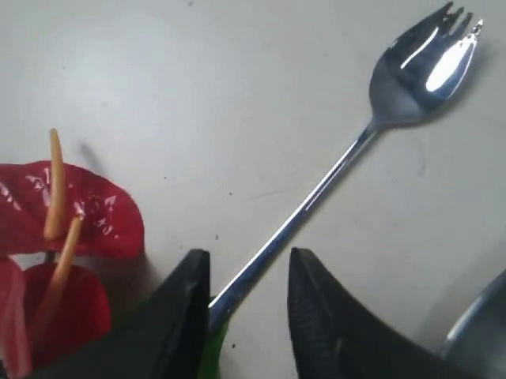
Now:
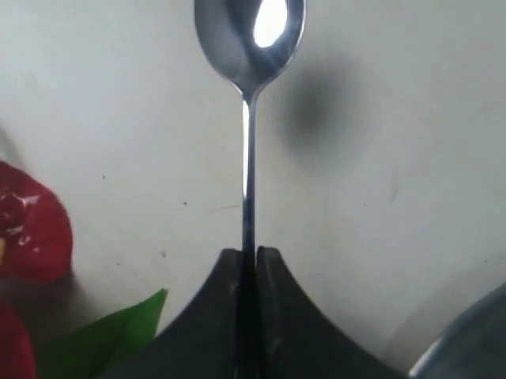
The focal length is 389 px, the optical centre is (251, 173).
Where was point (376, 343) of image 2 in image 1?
[418, 310]
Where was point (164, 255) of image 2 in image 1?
[217, 238]
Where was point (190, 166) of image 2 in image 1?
[233, 160]
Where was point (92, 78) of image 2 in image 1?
[150, 97]
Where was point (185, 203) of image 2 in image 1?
[230, 193]
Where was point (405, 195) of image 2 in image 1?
[435, 167]
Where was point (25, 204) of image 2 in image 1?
[106, 202]
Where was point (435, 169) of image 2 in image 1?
[464, 139]
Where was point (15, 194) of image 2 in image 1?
[98, 196]
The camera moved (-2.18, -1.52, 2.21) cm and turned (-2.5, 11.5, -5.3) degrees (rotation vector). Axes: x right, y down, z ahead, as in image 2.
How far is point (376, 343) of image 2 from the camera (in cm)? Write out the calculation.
Same point in image 1: (418, 310)
Lens distortion: small
Corrected for the turn = (418, 310) rotated by (2.5, -11.5, 5.3) degrees = (319, 294)
Disparity in x = 319 - 376 = -57 px
Pixels from centre = 319 - 251 = 68 px
Depth = (focal length * move right - pixels from centre * move ahead) / disparity = (389 * (-2.18) - 68 * 2.21) / (-57) = (-848.02 - 150.28) / (-57) = -998.3 / (-57) = 17.5 cm
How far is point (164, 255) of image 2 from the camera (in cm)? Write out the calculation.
Same point in image 1: (217, 238)
Lens distortion: small
Corrected for the turn = (217, 238) rotated by (2.5, -11.5, 5.3) degrees = (131, 216)
Disparity in y = 216 - 255 = -39 px
Pixels from centre = 216 - 173 = 43 px
Depth = (focal length * move down - pixels from centre * move ahead) / disparity = (389 * (-1.52) - 43 * 2.21) / (-39) = (-591.28 - 95.03) / (-39) = -686.31 / (-39) = 17.6 cm
